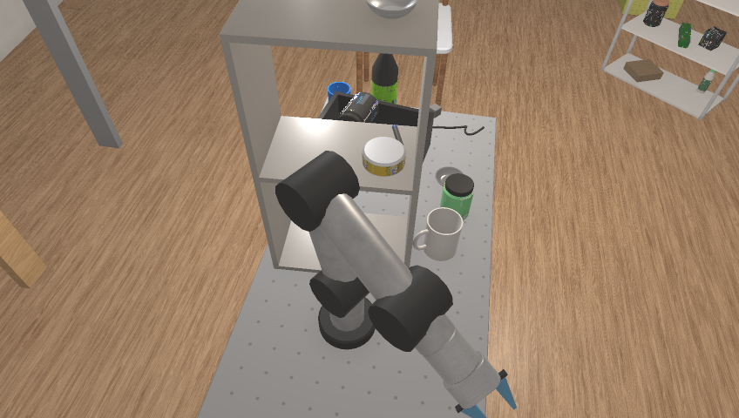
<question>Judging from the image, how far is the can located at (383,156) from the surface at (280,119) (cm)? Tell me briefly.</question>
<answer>Straight line: 26.9 cm.</answer>
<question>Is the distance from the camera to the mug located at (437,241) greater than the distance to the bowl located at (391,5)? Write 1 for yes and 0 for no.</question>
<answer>1</answer>
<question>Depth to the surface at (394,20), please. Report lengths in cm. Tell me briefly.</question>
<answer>Looks like 77.2 cm.</answer>
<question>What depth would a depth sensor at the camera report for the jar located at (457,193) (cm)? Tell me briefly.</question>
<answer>121.8 cm from the camera.</answer>
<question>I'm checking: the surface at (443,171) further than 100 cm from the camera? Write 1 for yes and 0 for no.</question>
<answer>1</answer>
